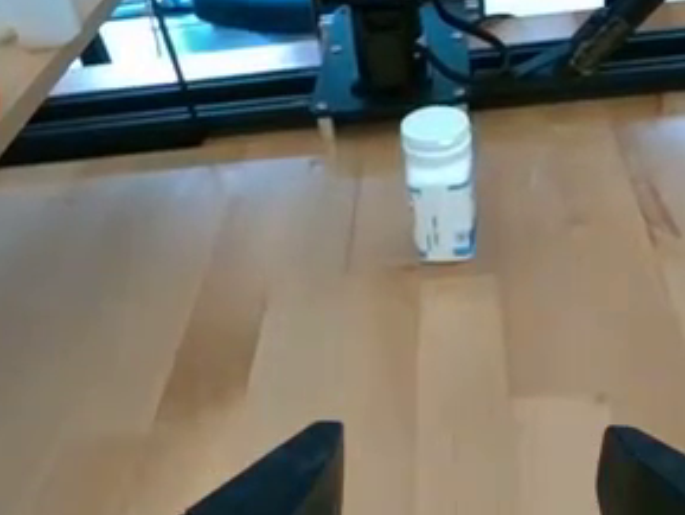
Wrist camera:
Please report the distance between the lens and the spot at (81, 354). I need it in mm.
roughly 467 mm
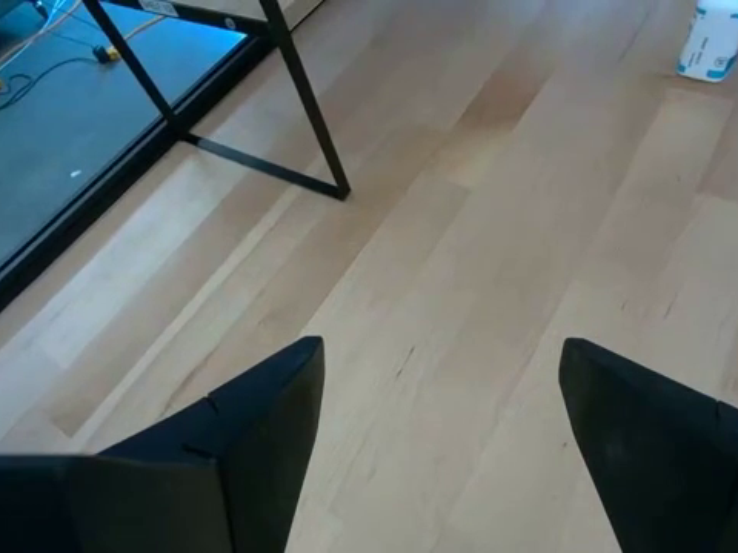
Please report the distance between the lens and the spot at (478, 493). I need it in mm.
roughly 258 mm
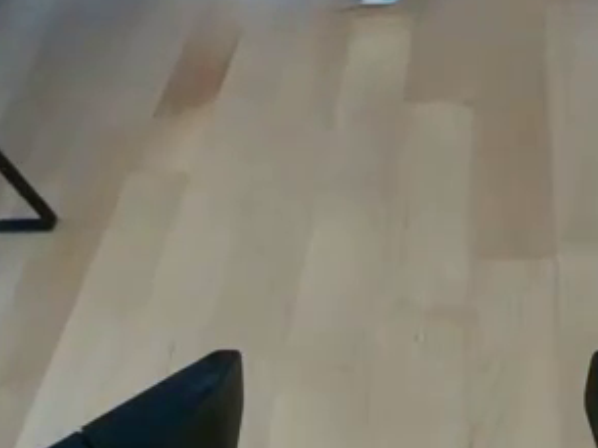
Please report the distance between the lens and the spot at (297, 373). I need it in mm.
roughly 344 mm
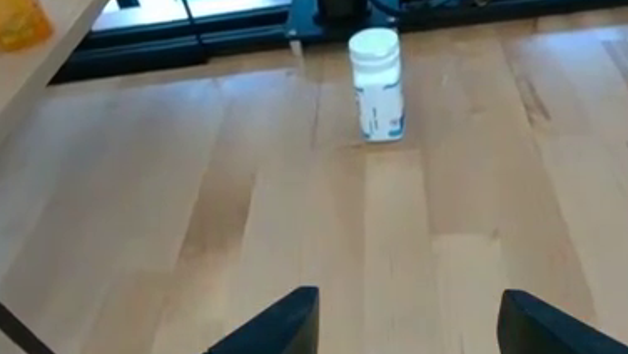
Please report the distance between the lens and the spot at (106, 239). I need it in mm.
roughly 445 mm
